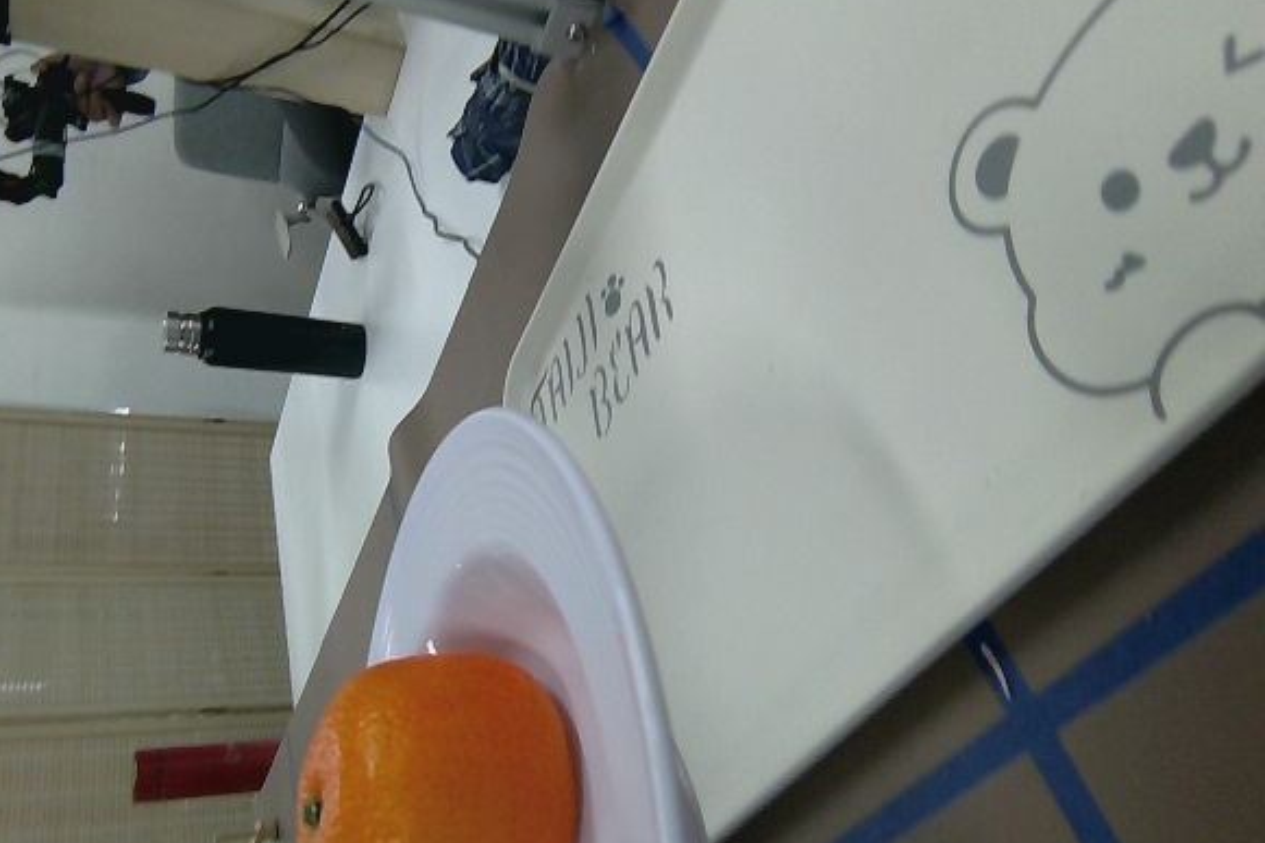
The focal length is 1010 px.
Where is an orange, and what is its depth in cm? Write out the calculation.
Location: (440, 770)
Edges: (299, 813), (578, 813)
Apparent size = 578 - 299 = 279 px
Physical size ≈ 5.4 cm
Distance from the camera = focal length × physical size / apparent size = 1010 × 5.4 / 279 = 19.5 cm
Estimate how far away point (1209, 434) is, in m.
0.22
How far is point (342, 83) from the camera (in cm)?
116.0
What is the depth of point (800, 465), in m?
0.34
